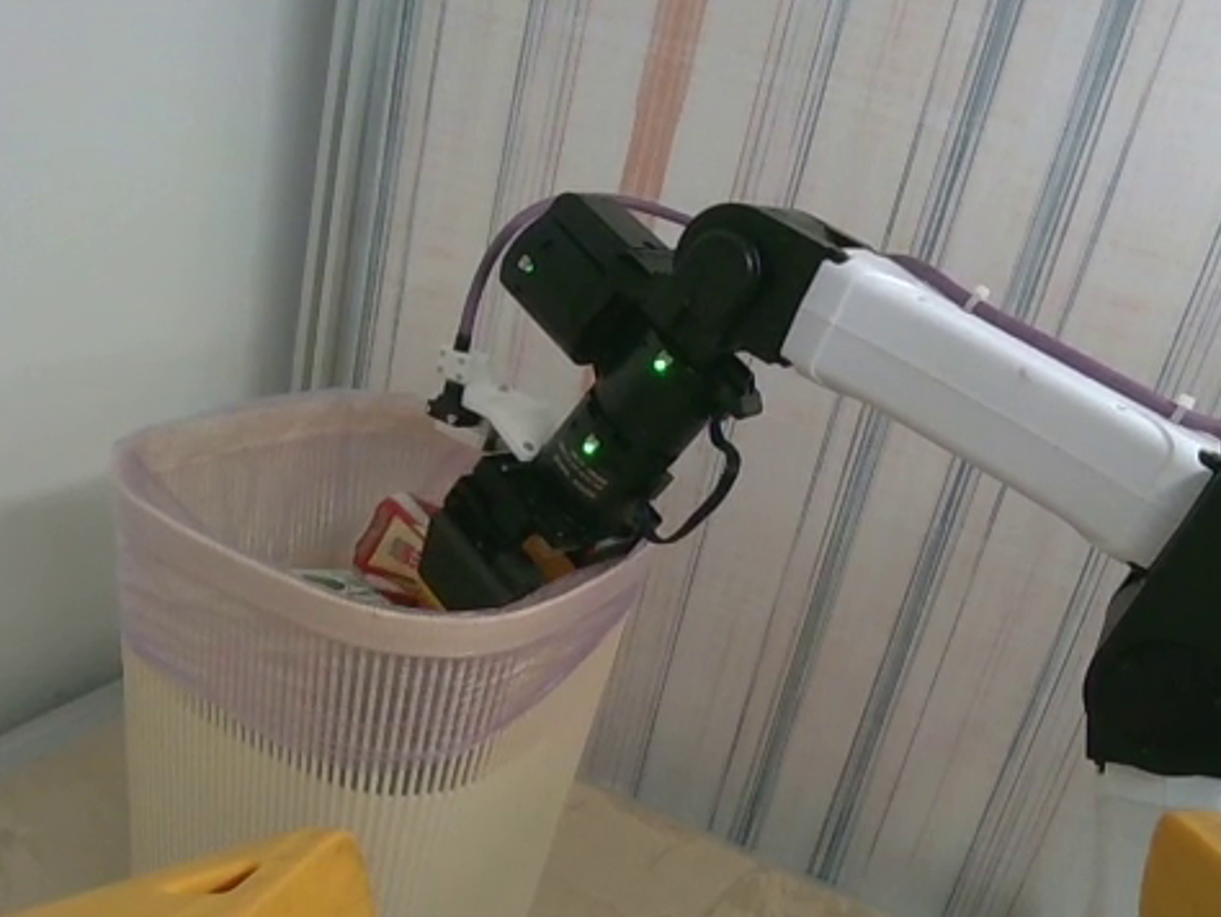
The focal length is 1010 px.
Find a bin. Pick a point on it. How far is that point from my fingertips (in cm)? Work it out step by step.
Where the fingertips would meet: at (747, 862), depth ≈ 9.4 cm
Bin: at (289, 707), depth ≈ 44.9 cm
Forward = object depth − fingertip depth = 44.9 − 9.4 = 35.5 cm
Right of the fingertips ≈ -20.3 cm
Down from the fingertips ≈ 6.1 cm
Total distance = √(forward² + right² + down²) = √(35.5² + (-20.3)² + 6.1²) = 41.3 cm
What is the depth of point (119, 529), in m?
0.464
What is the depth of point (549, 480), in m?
0.500
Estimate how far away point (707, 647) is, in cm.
84.6
